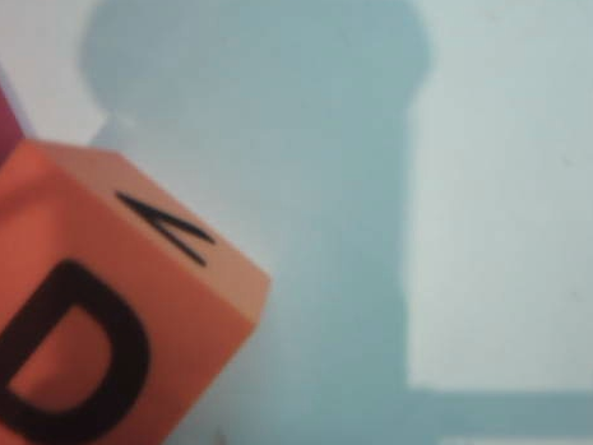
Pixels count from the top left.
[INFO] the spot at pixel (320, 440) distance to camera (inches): 6.1
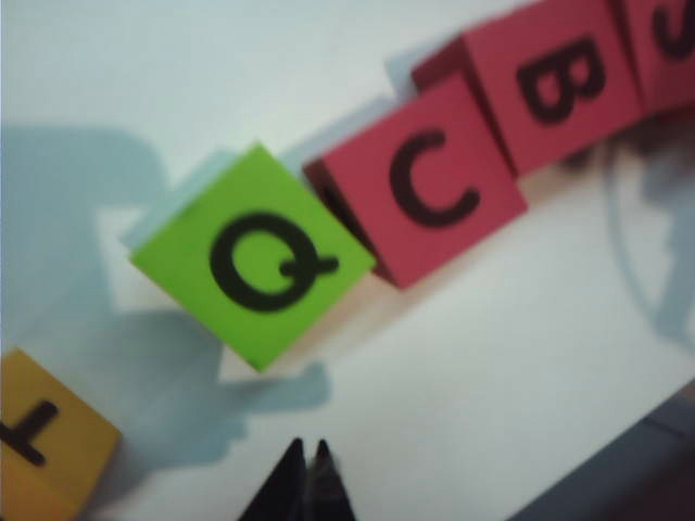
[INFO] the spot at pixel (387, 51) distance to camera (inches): 7.6
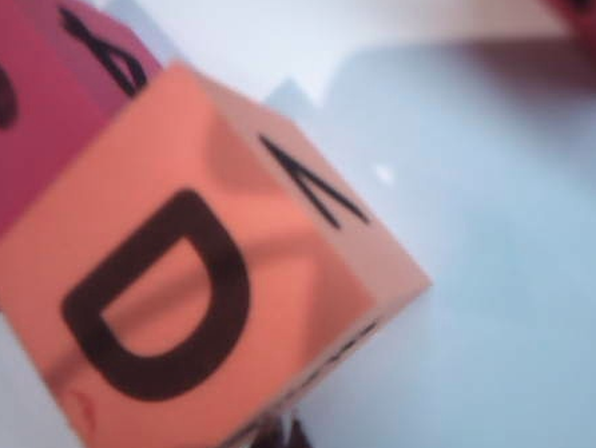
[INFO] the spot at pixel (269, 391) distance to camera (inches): 3.5
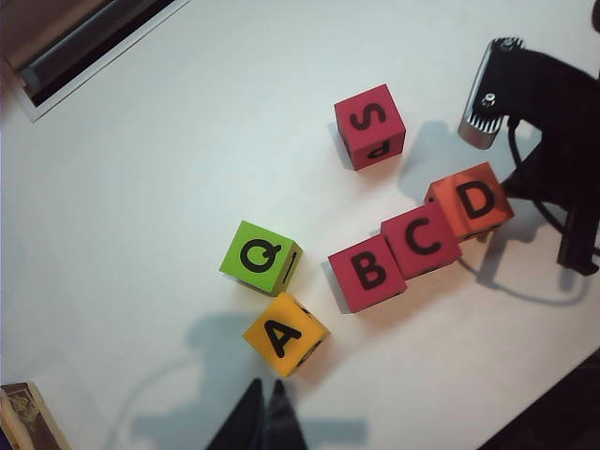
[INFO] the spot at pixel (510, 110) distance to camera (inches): 10.1
